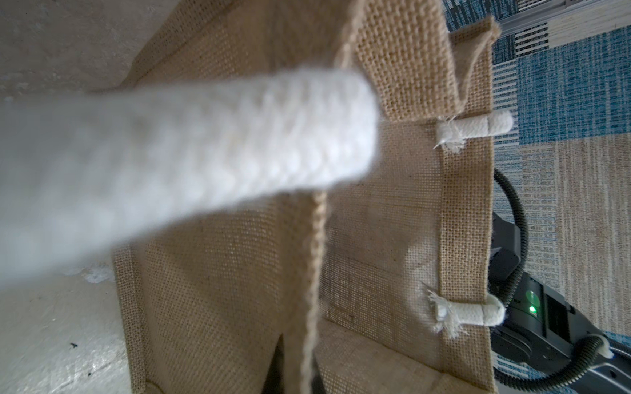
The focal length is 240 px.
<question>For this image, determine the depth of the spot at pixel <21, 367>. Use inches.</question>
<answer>About 6.6in.</answer>
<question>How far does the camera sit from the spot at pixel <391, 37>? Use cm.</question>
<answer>About 6.6cm.</answer>
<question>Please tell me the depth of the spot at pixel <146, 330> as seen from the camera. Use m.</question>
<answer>About 0.169m.</answer>
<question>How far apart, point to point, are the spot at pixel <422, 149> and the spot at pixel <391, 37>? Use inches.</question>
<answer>About 6.0in.</answer>
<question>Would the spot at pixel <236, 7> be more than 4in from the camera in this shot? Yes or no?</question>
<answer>No.</answer>
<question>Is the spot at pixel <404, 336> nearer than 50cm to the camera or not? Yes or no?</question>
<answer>Yes.</answer>
